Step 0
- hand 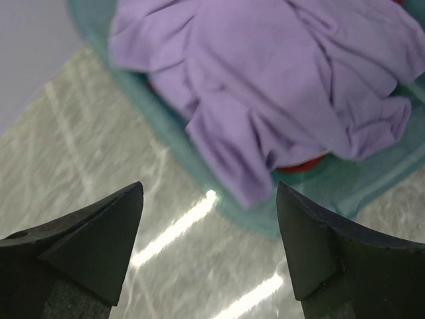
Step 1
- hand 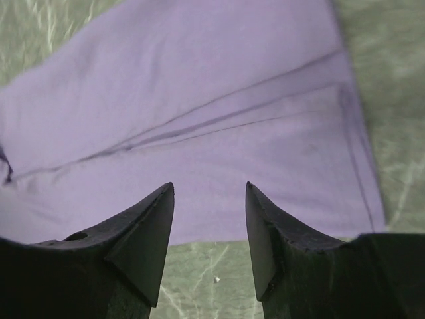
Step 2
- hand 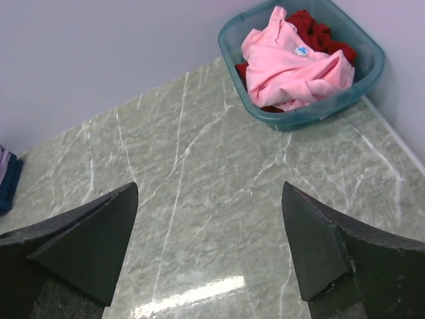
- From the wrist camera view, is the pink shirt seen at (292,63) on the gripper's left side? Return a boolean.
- false
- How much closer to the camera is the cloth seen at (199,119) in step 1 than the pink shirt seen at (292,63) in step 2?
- 28.5 centimetres
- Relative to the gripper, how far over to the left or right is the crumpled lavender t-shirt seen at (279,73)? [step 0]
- 5.4 centimetres to the right
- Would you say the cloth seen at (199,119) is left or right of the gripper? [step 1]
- left
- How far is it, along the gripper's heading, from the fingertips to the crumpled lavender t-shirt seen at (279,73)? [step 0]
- 10.4 centimetres
